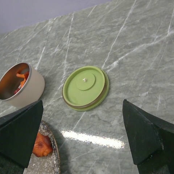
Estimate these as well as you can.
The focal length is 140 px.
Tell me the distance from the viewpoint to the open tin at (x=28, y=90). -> Its depth is about 341 millimeters.
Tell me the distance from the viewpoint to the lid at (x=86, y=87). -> Its depth is about 320 millimeters.
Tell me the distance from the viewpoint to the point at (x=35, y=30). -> Its depth is about 606 millimeters.
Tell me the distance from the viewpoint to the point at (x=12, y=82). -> Its depth is about 416 millimeters.
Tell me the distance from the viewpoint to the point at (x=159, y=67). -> Its depth is about 282 millimeters.
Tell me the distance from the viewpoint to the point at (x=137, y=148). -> Its depth is about 103 millimeters.
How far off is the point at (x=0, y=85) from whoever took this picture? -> I'd estimate 387 millimeters.
